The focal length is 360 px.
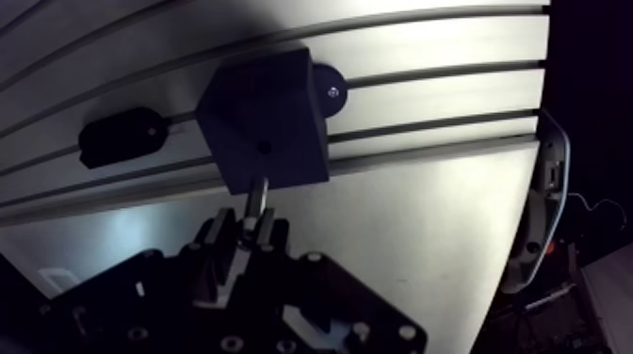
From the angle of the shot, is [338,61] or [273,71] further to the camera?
[338,61]

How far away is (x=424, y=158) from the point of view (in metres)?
0.32

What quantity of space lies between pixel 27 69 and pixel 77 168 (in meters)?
0.13

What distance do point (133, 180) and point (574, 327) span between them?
7.420 ft

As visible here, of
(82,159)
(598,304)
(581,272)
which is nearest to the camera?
(82,159)

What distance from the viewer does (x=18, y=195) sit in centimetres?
37.2

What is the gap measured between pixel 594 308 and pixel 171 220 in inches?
104.93

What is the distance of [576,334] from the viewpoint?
1.52 m

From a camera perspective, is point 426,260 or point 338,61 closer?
point 338,61

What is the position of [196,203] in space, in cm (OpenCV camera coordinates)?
(-12.1, 1.8, 36.2)

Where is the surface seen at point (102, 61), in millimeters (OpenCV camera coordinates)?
(-182, -108, 259)

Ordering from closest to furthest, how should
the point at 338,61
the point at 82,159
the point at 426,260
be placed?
the point at 338,61 < the point at 82,159 < the point at 426,260

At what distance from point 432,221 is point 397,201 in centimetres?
5.3

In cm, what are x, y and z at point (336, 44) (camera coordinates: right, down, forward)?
(1.8, -10.7, 25.6)

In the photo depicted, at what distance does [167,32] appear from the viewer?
0.809 ft

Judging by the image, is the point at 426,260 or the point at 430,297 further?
the point at 430,297

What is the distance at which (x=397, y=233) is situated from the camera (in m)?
0.39

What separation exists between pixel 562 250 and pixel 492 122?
6.607ft

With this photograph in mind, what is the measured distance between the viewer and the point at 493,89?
10.81 inches

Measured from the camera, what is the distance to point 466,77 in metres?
0.27

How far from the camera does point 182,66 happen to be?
0.27 meters

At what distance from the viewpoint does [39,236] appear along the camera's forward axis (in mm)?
410

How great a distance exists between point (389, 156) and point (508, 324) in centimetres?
241.8
